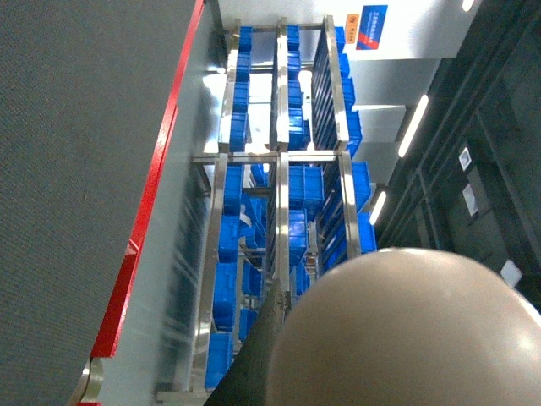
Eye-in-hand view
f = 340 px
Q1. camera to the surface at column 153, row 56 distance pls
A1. Estimated at 413 millimetres.

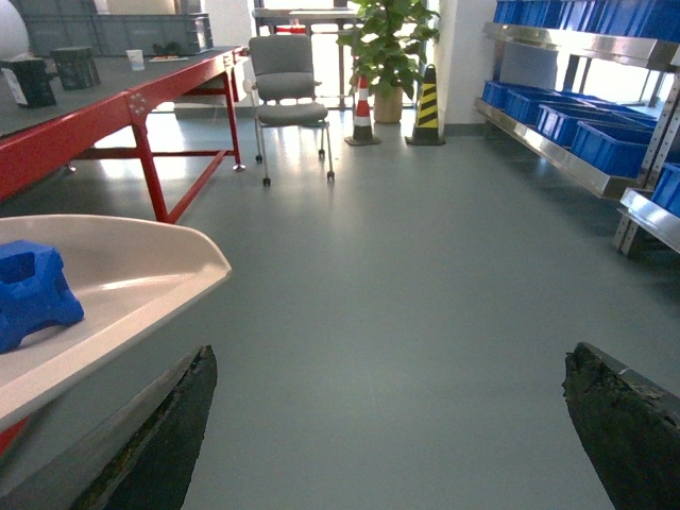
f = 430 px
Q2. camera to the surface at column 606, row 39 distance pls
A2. Estimated at 1983 millimetres.

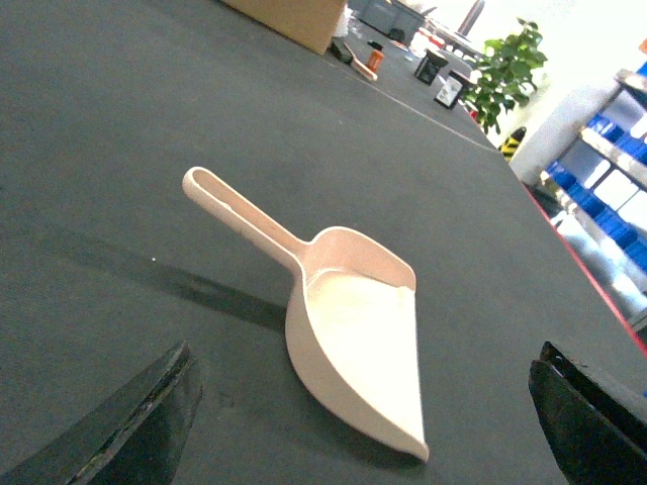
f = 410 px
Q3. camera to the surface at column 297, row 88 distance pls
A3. Estimated at 984 millimetres.

